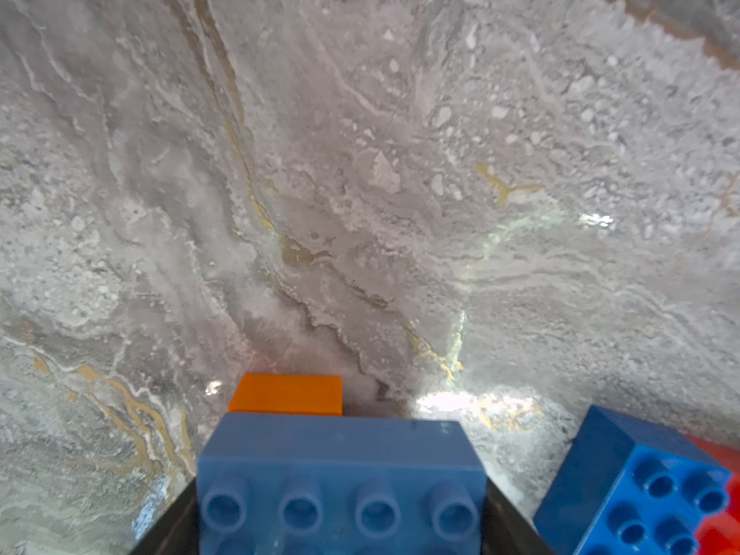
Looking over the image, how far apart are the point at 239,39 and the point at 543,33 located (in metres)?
0.08

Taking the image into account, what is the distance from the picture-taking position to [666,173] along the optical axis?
11.0 centimetres

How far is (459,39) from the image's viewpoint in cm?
9.7

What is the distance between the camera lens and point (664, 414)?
0.13 meters

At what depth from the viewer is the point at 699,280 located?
119 mm

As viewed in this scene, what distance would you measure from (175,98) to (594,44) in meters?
0.11

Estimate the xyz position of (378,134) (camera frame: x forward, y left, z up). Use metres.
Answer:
(0.100, -0.002, 0.037)

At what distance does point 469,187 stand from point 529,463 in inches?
3.64

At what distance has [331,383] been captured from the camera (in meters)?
0.11

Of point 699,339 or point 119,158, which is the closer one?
point 119,158

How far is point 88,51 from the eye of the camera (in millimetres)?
88

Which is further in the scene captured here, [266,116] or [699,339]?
[699,339]

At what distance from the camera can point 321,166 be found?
0.10 metres

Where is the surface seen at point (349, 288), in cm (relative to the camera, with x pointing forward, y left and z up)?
(10.9, 0.7, -0.3)

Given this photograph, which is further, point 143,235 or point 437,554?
point 143,235

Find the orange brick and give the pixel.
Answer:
[285, 395]

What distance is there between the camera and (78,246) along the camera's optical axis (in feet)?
0.32

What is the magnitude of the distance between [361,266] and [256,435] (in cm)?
5.2
